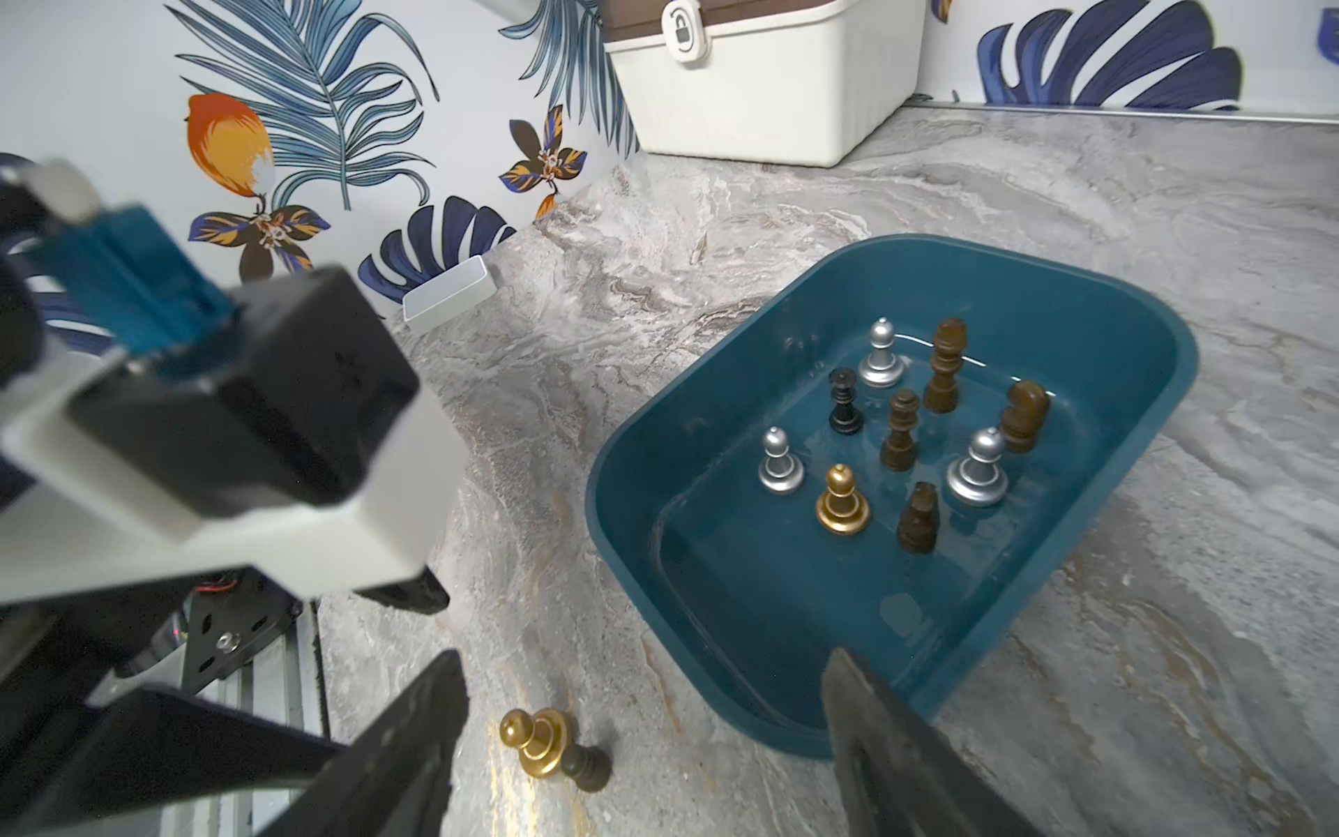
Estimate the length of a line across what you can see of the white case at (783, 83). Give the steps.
Actual size ≈ 33.4 cm
Edges: (621, 83), (916, 83)
Apparent size = 916 − 621 = 295 px
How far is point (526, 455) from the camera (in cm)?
35.1
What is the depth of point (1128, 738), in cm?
16.5
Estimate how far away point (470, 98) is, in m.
0.609
